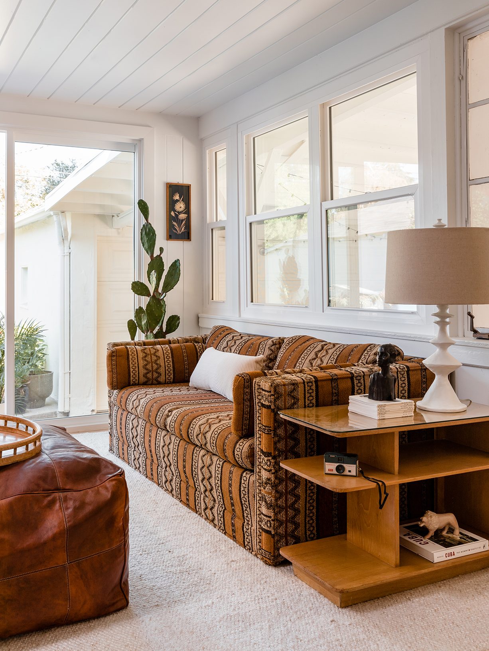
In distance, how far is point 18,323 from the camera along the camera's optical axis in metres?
4.34

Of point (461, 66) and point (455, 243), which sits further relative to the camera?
point (461, 66)

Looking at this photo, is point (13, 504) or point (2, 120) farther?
point (2, 120)

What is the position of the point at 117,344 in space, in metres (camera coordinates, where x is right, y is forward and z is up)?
(-0.81, 3.80, -0.12)

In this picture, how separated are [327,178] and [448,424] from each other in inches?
73.1

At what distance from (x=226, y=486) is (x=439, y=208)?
1567 mm

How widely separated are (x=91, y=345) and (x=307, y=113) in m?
2.35

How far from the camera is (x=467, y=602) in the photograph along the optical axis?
194 cm

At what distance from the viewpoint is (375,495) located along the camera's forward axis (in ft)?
6.95

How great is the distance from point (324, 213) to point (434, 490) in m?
1.70

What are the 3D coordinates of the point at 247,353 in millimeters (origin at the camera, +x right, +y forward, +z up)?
(15, 3430, -162)

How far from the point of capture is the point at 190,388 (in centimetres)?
365

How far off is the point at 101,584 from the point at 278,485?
697mm

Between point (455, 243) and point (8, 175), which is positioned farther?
point (8, 175)

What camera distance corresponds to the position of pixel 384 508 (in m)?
2.08

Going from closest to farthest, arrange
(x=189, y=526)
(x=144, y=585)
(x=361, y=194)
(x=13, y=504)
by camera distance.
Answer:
(x=13, y=504) → (x=144, y=585) → (x=189, y=526) → (x=361, y=194)

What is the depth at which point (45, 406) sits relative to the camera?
175 inches

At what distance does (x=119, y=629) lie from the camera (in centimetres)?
181

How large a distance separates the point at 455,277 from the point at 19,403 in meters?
3.35

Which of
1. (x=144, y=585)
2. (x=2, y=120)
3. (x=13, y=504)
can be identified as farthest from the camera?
(x=2, y=120)

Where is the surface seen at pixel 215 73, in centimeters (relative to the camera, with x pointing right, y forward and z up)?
(-19, 385, 163)

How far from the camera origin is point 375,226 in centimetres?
316

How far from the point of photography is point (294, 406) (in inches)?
87.7
